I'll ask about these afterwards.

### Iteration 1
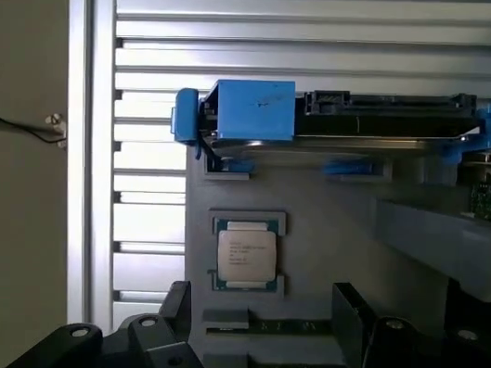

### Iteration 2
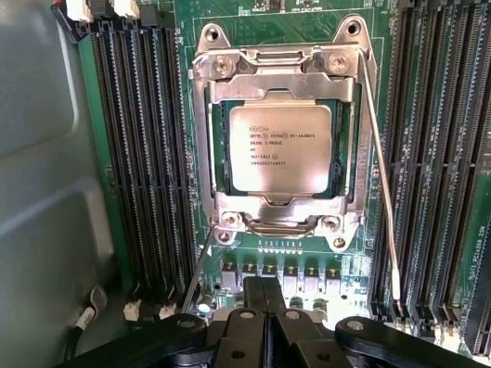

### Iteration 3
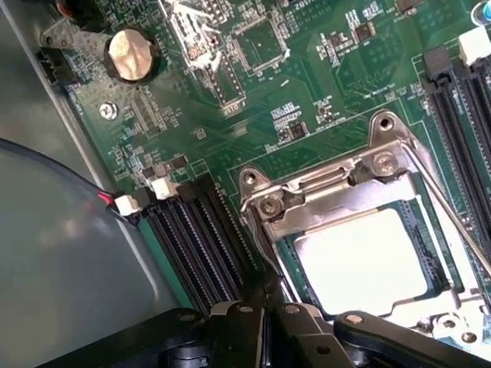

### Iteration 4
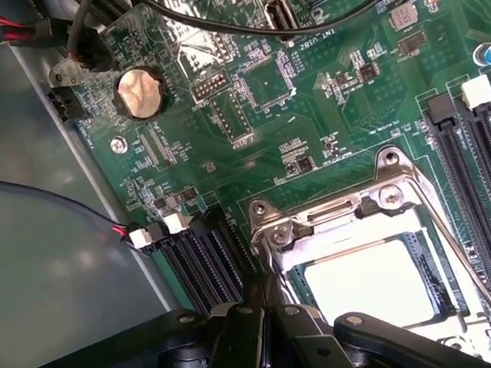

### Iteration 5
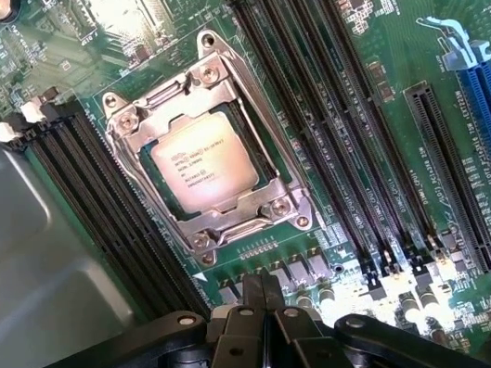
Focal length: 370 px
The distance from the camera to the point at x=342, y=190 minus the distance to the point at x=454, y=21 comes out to 4.1cm.
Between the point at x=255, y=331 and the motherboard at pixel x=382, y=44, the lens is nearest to the point at x=255, y=331.
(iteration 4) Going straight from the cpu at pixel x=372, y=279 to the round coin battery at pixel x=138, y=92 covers 12.3cm.
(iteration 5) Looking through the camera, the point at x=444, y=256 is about 16.1cm away.
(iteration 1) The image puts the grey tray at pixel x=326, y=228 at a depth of 27.4cm.
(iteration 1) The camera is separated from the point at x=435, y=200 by 27.0cm.
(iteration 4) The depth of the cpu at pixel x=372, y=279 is 14.9cm.
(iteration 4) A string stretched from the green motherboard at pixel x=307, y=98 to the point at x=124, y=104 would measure 7.6cm.
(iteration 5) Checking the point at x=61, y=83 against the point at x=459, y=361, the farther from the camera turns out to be the point at x=61, y=83.
